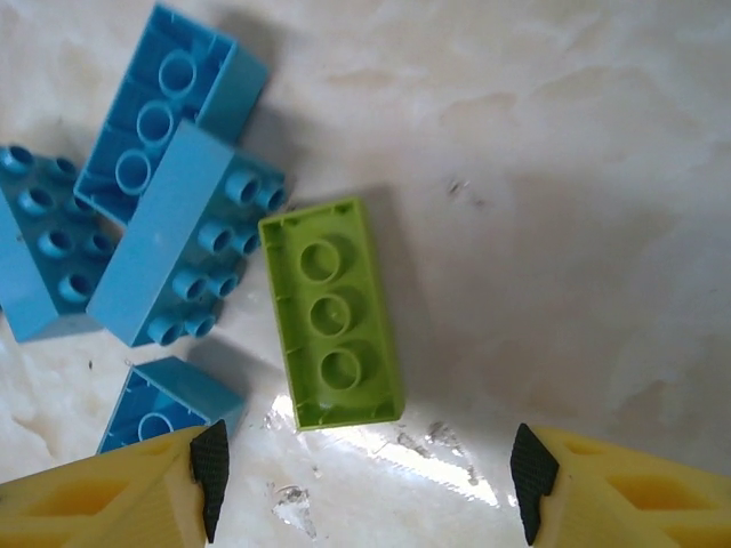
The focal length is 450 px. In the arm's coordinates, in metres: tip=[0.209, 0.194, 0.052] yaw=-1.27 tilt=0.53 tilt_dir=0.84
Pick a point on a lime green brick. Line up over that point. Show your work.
Lime green brick: pixel (344, 376)
Going straight down, the gripper lands at: (402, 404)
Offset right in the picture ~ -0.018 m
Offset up in the picture ~ 0.006 m
Picture right, in the arm's axes = (cos(yaw), sin(yaw)) = (cos(-1.27), sin(-1.27)) = (0.296, -0.955)
Picture up, in the arm's axes = (-sin(yaw), cos(yaw)) = (0.955, 0.296)
Move = offset right * picture right + offset up * picture up = -0.018 * (0.296, -0.955) + 0.006 * (0.955, 0.296) = (0.000, 0.019) m
New position = tip + move = (0.209, 0.194) + (0.000, 0.019) = (0.209, 0.213) m
Distance to move = sqrt(0.000**2 + 0.019**2) = 0.019 m
Already lined up (within 0.02 m)? 0.019 < 0.02, so yes
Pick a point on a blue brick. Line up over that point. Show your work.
Blue brick: pixel (178, 262)
Going straight down, the gripper lands at: (402, 404)
Offset right in the picture ~ -0.059 m
Offset up in the picture ~ 0.040 m
Picture right, in the arm's axes = (cos(yaw), sin(yaw)) = (cos(-1.27), sin(-1.27)) = (0.296, -0.955)
Picture up, in the arm's axes = (-sin(yaw), cos(yaw)) = (0.955, 0.296)
Move = offset right * picture right + offset up * picture up = -0.059 * (0.296, -0.955) + 0.040 * (0.955, 0.296) = (0.021, 0.068) m
New position = tip + move = (0.209, 0.194) + (0.021, 0.068) = (0.230, 0.262) m
Distance to move = sqrt(0.021**2 + 0.068**2) = 0.071 m
Already lined up (within 0.02 m)? 0.071 >= 0.02, so no
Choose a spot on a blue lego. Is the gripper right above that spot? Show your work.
Blue lego: pixel (189, 73)
Going straight down, the gripper lands at: (402, 404)
Offset right in the picture ~ -0.063 m
Offset up in the picture ~ 0.097 m
Picture right, in the arm's axes = (cos(yaw), sin(yaw)) = (cos(-1.27), sin(-1.27)) = (0.296, -0.955)
Picture up, in the arm's axes = (-sin(yaw), cos(yaw)) = (0.955, 0.296)
Move = offset right * picture right + offset up * picture up = -0.063 * (0.296, -0.955) + 0.097 * (0.955, 0.296) = (0.074, 0.089) m
New position = tip + move = (0.209, 0.194) + (0.074, 0.089) = (0.283, 0.283) m
Distance to move = sqrt(0.074**2 + 0.089**2) = 0.116 m
Lined up (within 0.02 m)? 0.116 >= 0.02, so no
